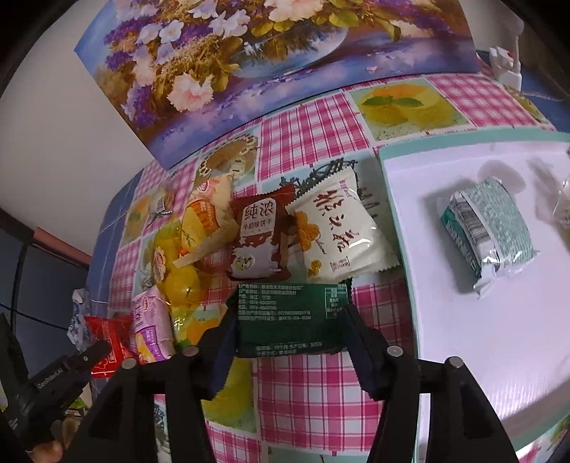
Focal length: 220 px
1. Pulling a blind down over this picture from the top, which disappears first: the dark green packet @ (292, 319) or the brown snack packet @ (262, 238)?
the brown snack packet
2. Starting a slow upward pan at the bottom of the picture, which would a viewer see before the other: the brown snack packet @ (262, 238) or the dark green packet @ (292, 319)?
the dark green packet
